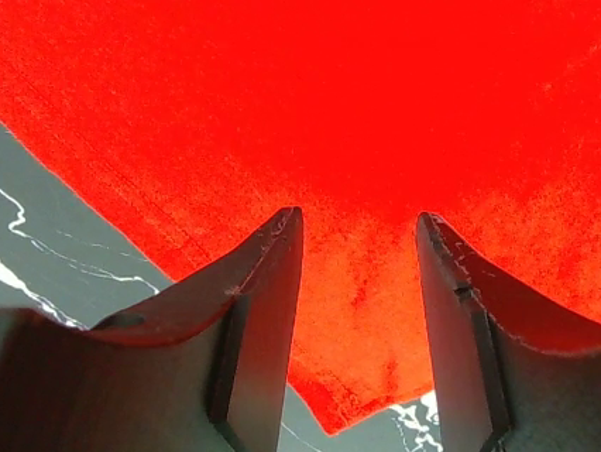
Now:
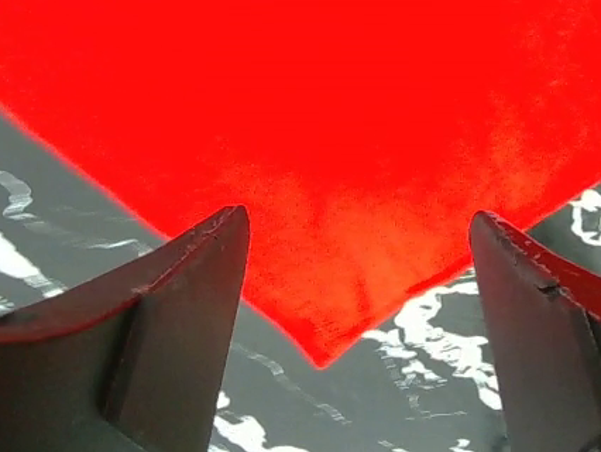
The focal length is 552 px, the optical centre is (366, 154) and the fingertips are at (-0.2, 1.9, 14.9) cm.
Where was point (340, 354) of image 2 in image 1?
[352, 425]
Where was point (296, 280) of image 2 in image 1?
[322, 350]
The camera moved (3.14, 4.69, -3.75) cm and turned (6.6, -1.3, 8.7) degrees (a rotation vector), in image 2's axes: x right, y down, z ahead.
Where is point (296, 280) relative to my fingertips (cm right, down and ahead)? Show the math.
Same point in image 1: (322, 350)
Lens distortion: small
With the camera's turn undone = (322, 350) rotated by (-6.6, 1.3, -8.7) degrees = (369, 428)
Disparity in y = 428 − 280 = 148 px
Pixels from centre = 428 − 154 = 274 px
Depth = (focal length × move down − pixels from centre × move ahead) ÷ disparity = (552 × 4.69 − 274 × (-3.75)) ÷ 148 = (2588.88 − (-1027.5)) ÷ 148 = 3616.38 ÷ 148 = 24.4 cm
Right of the camera = (x − centre x) × depth ÷ focal length = (296 − 366) × 24.4 ÷ 552 = -3.1 cm
Down from the camera = (y − centre y) × depth ÷ focal length = (280 − 154) × 24.4 ÷ 552 = 5.6 cm
Offset = (right, down, depth) − fingertips = (-3.1, 5.6, 24.4) − (-0.2, 1.9, 14.9) = (-2.9, 3.7, 9.5) cm
Is that point where the fingertips would close? no
